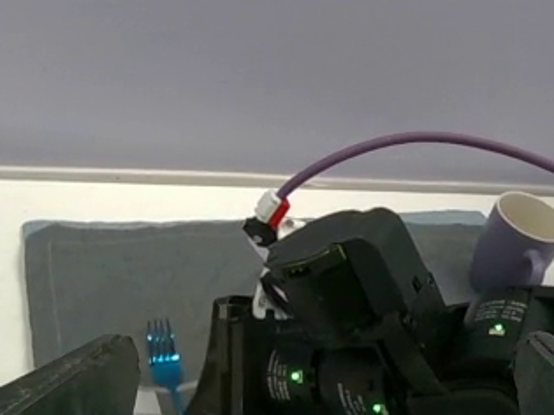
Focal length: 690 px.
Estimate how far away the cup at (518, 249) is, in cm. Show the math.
Real size ≈ 7.5 cm
Opposite edges: (482, 233), (549, 264)
Size in the image = sqrt((549 - 482)^2 + (264 - 233)^2) = 74 px
Distance = focal length * real size / size in the image = 690 * 7.5 / 74 = 69.9 cm
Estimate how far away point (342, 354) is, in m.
0.38
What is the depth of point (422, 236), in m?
0.79
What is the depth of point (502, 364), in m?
0.33
